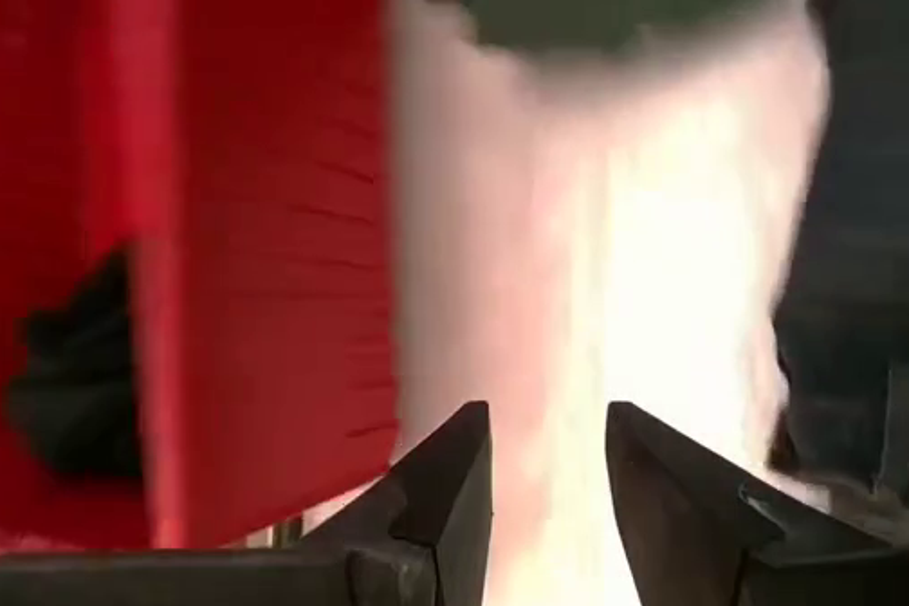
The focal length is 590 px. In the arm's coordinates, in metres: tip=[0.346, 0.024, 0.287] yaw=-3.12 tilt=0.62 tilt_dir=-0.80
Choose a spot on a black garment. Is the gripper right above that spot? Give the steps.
Black garment: at (74, 388)
Spot straight below the gripper: (713, 395)
Offset right in the image ≈ -0.413 m
Offset up in the image ≈ 0.006 m
Image right, in the arm's axes = (cos(yaw), sin(yaw)) = (cos(-3.12), sin(-3.12)) = (-1.000, -0.022)
Image up, in the arm's axes = (-sin(yaw), cos(yaw)) = (0.022, -1.000)
Move = offset right × image right + offset up × image up = -0.413 × (-1.000, -0.022) + 0.006 × (0.022, -1.000) = (0.413, 0.003) m
New position = tip + move = (0.346, 0.024) + (0.413, 0.003) = (0.759, 0.027) m
Length of the move = √(0.413² + 0.003²) = 0.413 m
Lined up (within 0.02 m)? 0.413 ≥ 0.02, so no
